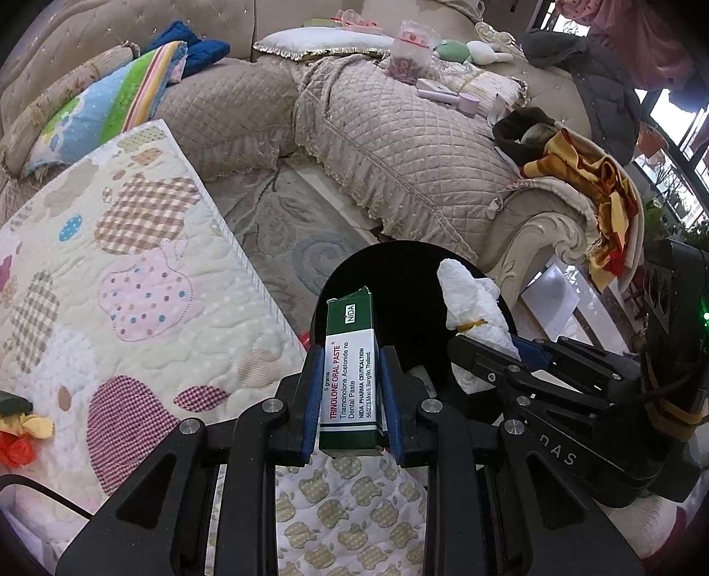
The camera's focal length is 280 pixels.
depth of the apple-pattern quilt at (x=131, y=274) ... 7.1in
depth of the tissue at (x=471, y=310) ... 6.0in
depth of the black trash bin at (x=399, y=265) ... 11.0in
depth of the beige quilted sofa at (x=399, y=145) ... 25.6in
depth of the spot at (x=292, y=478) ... 5.3in
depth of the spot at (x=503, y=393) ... 4.3in
